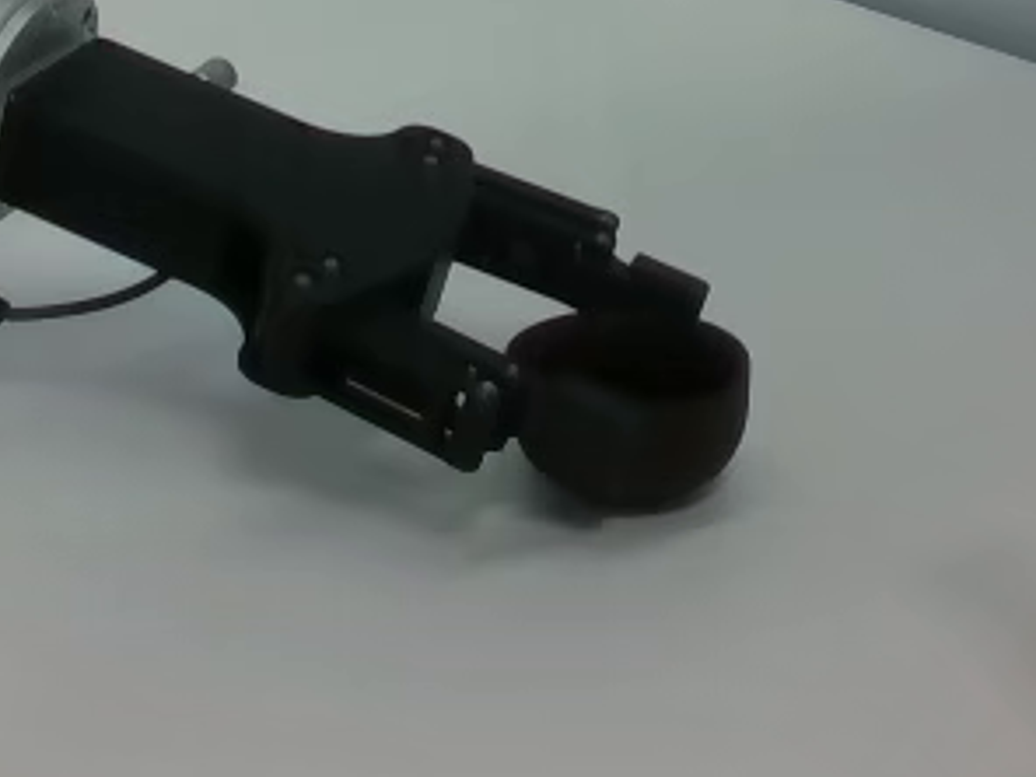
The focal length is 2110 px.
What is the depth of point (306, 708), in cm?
36.7
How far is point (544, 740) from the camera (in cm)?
35.9
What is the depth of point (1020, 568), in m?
0.416
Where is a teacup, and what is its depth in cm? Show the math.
Location: (635, 407)
Opposite edges: (519, 413), (747, 413)
Span in the image = 747 - 519 = 228 px
Actual span ≈ 4.8 cm
Distance from the camera = focal length · actual span / span in the image = 2110 · 4.8 / 228 = 44.4 cm
